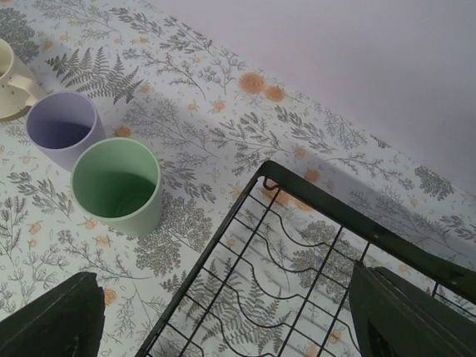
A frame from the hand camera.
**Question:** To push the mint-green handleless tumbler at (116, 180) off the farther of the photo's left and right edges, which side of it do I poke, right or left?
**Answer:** left

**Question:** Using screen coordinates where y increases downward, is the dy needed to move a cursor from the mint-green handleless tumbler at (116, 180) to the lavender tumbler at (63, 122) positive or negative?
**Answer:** negative

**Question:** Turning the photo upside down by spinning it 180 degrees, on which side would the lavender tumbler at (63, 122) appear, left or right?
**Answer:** right

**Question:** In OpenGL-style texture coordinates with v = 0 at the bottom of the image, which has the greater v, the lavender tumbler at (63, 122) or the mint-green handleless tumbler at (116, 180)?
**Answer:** the lavender tumbler

